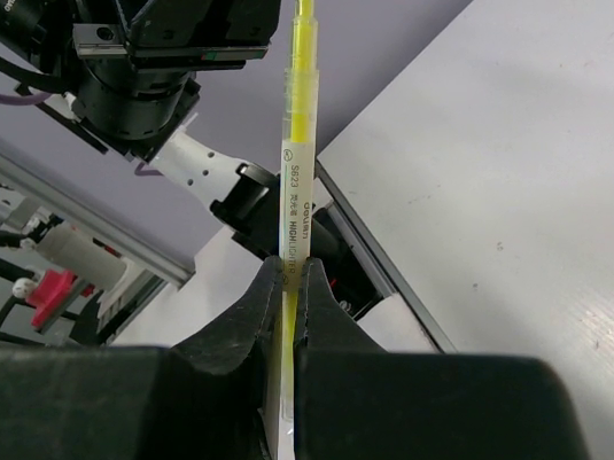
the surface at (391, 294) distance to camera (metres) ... 0.433
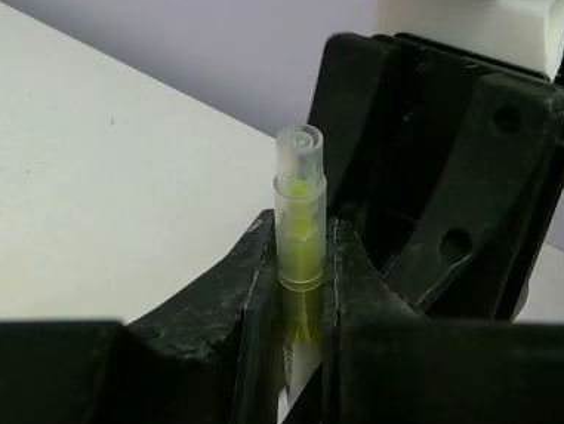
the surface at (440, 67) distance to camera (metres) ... 0.159
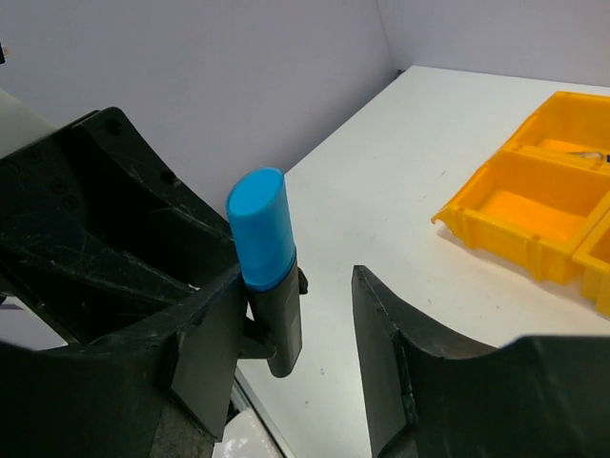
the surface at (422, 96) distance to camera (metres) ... 0.769
